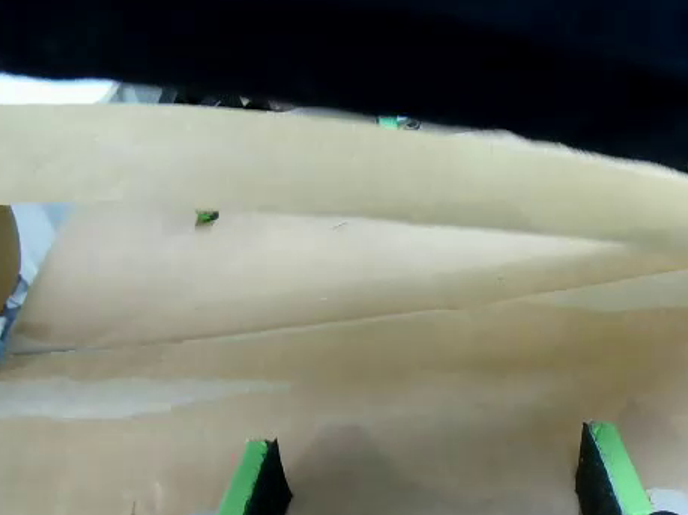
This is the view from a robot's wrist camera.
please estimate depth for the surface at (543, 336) I'd say 16.8 cm.
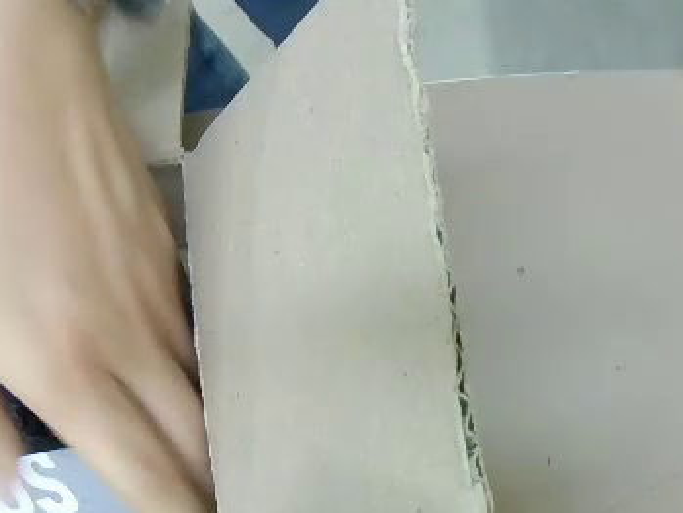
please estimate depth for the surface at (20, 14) I'd say 18.0 cm.
